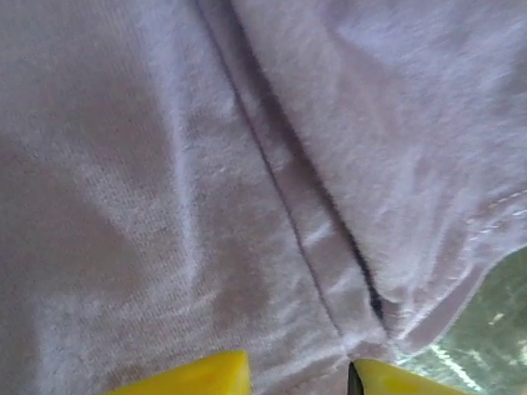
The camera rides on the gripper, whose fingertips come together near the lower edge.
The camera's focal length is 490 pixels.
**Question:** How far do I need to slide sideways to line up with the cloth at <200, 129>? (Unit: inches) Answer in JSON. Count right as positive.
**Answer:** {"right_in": -0.6}

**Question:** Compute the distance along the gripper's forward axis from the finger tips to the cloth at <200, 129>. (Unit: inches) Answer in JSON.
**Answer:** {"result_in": 0.3}

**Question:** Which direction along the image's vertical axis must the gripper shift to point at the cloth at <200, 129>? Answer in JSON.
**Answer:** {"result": "up"}

